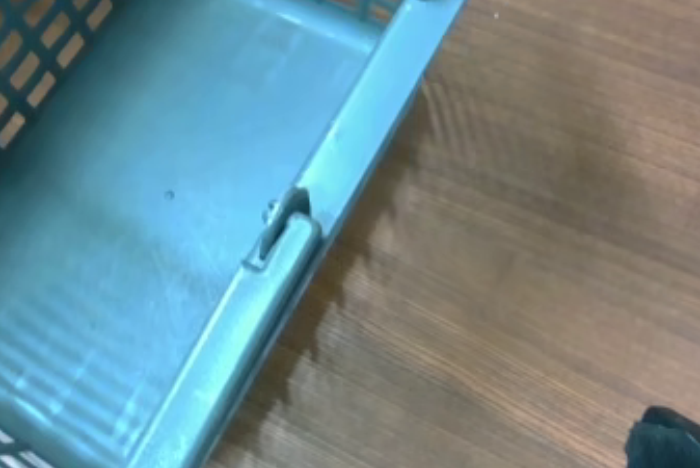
<question>Is the gap between the fingertips and the basket at x=19, y=65 smaller than 680 millimetres?</question>
<answer>yes</answer>
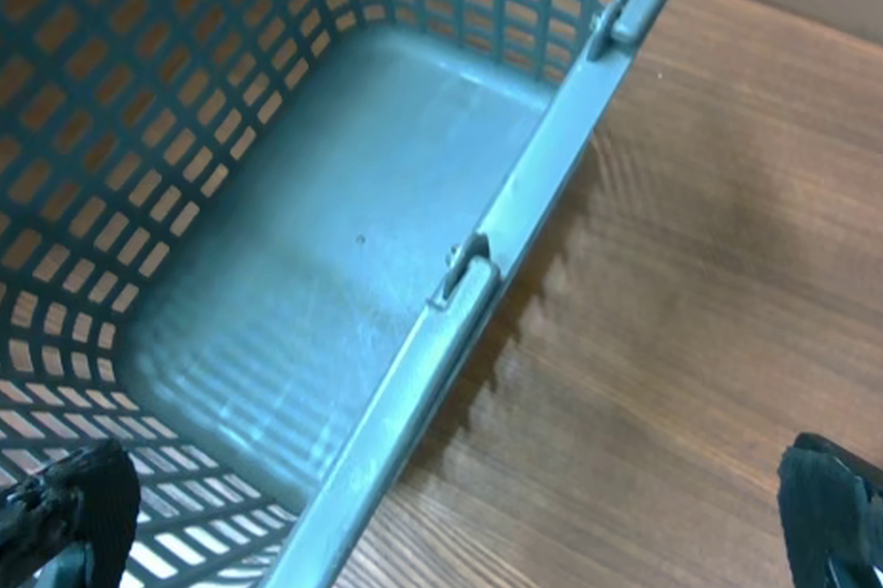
<question>Is the gap between the fingertips and the basket at x=223, y=120 smaller than 210 millimetres?</question>
<answer>no</answer>
